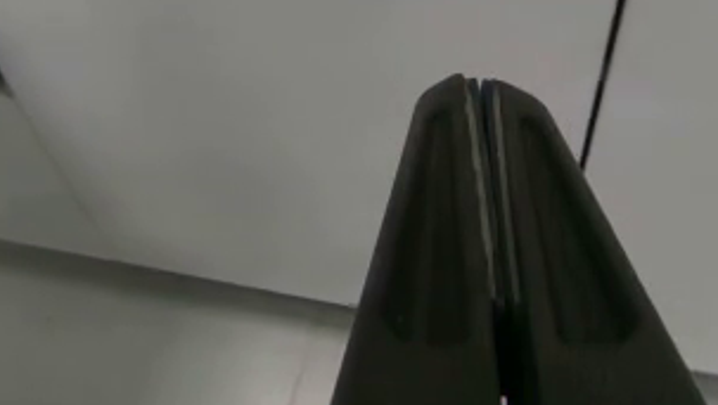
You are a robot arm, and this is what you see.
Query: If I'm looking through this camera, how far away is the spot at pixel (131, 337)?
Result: About 78.6 cm.
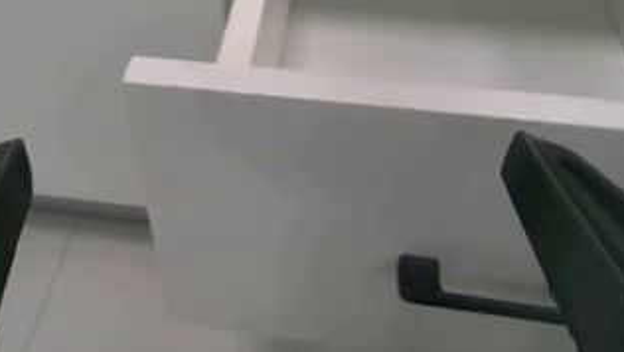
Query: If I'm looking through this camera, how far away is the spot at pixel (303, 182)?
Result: About 29.3 cm.
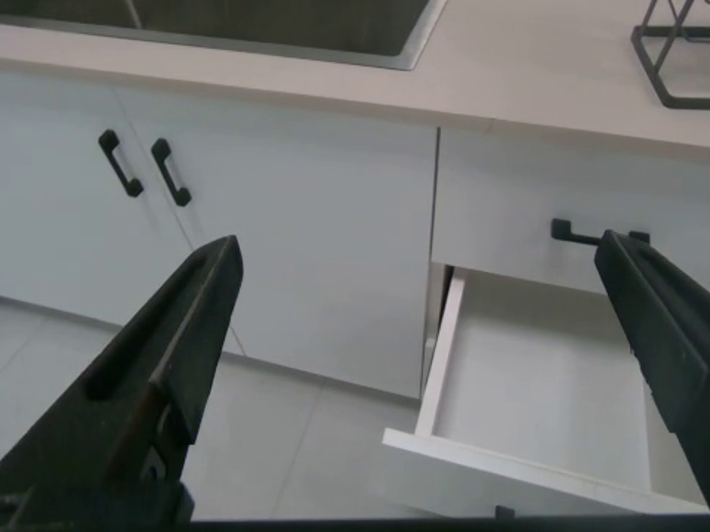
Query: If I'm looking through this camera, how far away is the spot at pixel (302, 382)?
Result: About 113.3 cm.
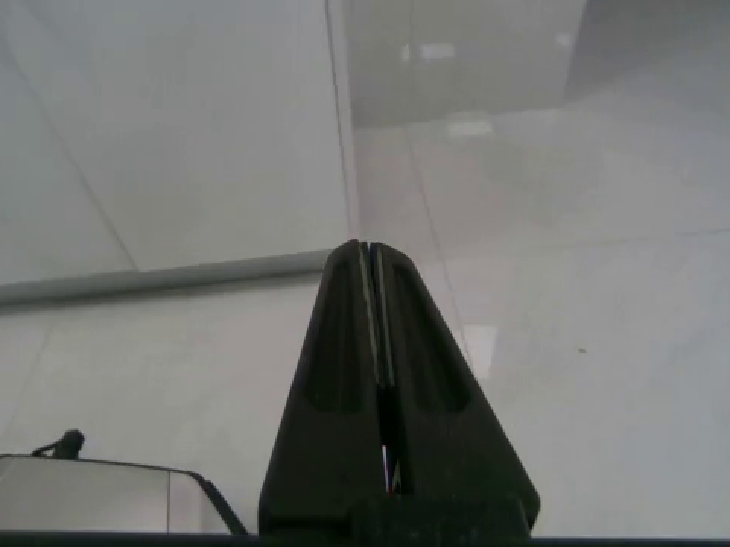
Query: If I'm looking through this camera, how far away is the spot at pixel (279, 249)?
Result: About 83.5 cm.
